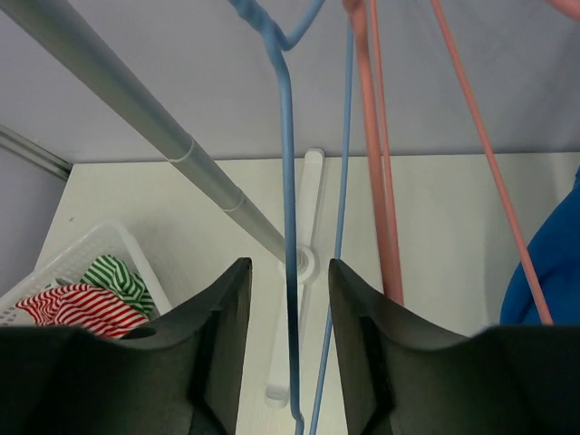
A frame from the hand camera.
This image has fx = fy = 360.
[INFO] the blue fabric at column 555, row 246 lateral offset from jaws: right 0.225 m
[INFO] fingertip approach offset of the blue fabric at column 555, row 246: 0.094 m
